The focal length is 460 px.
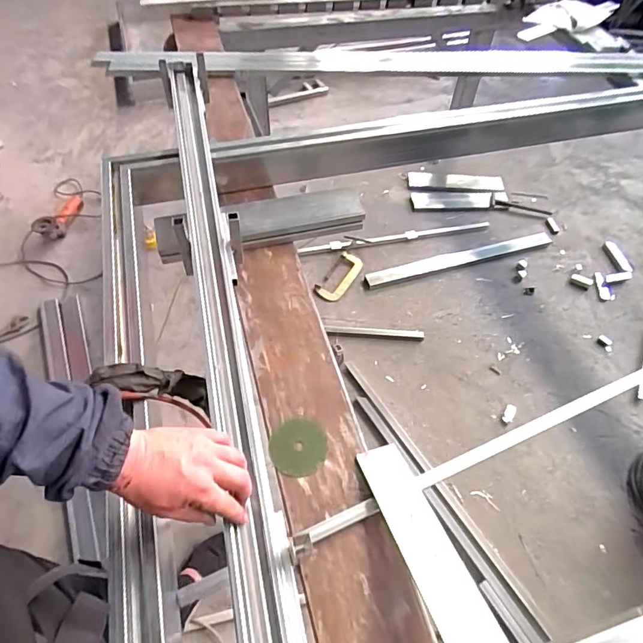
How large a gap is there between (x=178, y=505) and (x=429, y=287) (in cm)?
145.4

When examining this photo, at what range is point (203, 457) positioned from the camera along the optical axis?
0.483 m

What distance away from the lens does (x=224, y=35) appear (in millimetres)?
1661

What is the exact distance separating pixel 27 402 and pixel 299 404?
17.45 inches

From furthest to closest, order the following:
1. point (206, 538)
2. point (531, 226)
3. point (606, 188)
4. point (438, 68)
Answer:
point (606, 188)
point (531, 226)
point (438, 68)
point (206, 538)

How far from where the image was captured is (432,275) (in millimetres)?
1802

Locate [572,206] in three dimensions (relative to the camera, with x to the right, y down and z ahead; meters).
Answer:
(1.123, -0.517, 2.049)

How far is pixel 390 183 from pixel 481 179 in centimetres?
47.3

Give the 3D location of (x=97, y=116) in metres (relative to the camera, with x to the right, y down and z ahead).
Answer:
(-1.155, -1.059, 2.360)

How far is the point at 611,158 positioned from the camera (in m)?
2.281

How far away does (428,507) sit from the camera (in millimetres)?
661

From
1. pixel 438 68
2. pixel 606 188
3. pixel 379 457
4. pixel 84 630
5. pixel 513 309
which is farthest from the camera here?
pixel 606 188

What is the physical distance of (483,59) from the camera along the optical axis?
160.2 centimetres

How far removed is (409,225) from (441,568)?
1544 mm

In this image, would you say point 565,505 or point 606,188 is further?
point 606,188

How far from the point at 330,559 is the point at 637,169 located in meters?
2.457

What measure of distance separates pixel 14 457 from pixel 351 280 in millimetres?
1466

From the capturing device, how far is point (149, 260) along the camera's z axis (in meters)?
1.765

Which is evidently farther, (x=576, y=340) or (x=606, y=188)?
(x=606, y=188)

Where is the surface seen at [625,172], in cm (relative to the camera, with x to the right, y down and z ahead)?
(146.8, -72.0, 221.2)

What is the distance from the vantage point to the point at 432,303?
67.93 inches

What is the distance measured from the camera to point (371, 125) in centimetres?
109.9

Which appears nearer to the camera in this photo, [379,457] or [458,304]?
[379,457]
